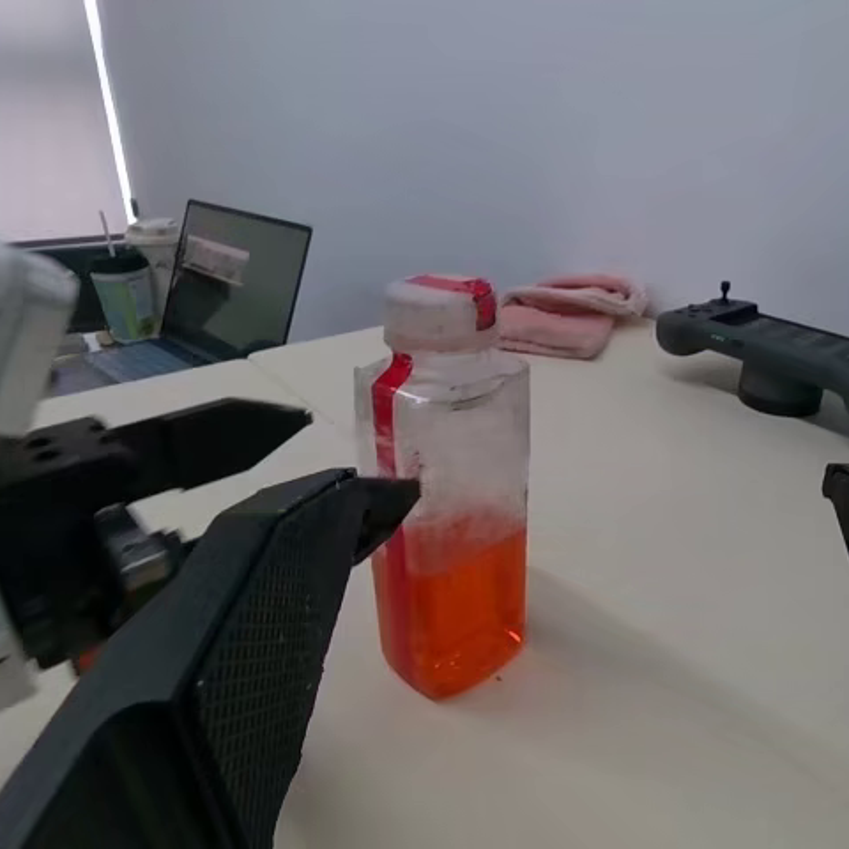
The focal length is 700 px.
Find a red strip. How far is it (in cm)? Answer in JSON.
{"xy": [384, 388], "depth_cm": 22.1}
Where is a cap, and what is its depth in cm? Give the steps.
Position in the image: (435, 310)
Endpoints: (386, 313), (496, 313)
Apparent size = 496 - 386 = 110 px
Real size ≈ 3.5 cm
Distance from the camera = focal length × real size / apparent size = 700 × 3.5 / 110 = 22.3 cm
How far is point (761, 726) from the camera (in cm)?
25.7
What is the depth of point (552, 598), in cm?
32.1
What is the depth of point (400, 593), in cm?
24.9
